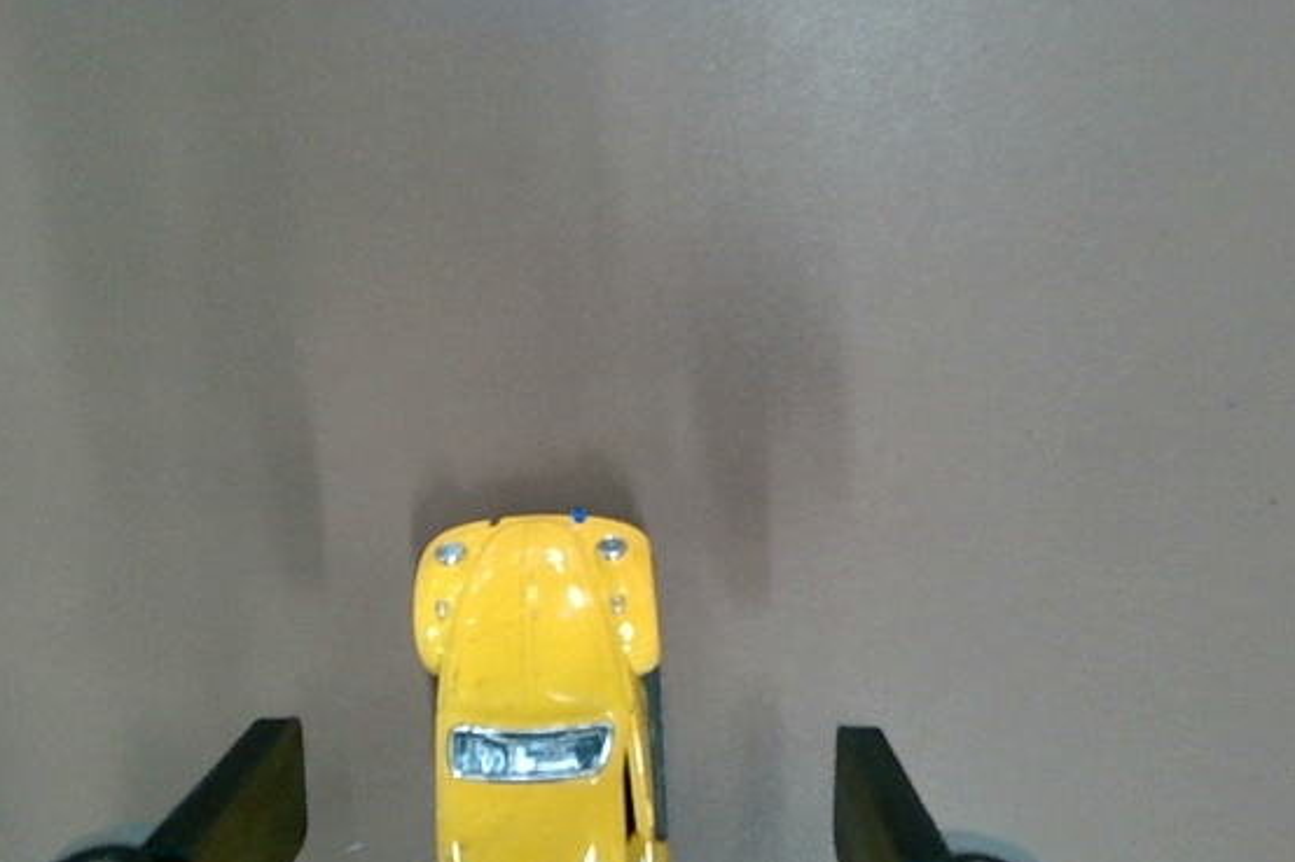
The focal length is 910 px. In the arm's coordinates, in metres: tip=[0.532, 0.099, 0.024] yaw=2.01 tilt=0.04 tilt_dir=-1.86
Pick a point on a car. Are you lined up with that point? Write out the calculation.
Car: at (545, 751)
Spot straight below the gripper: (577, 742)
Error right in the image ≈ -0.005 m
Error up in the image ≈ -0.002 m
Image right, in the arm's axes = (cos(yaw), sin(yaw)) = (cos(2.01), sin(2.01)) = (-0.425, 0.905)
Image up, in the arm's axes = (-sin(yaw), cos(yaw)) = (-0.905, -0.425)
Move = error right * image right + error up * image up = -0.005 * (-0.425, 0.905) + (-0.002) * (-0.905, -0.425) = (0.004, -0.004) m
New position = tip + move = (0.532, 0.099) + (0.004, -0.004) = (0.536, 0.095) m
Length of the move = sqrt(0.004^2 + (-0.004)^2) = 0.006 m
Lined up (within 0.02 m)? 0.006 < 0.02, so yes
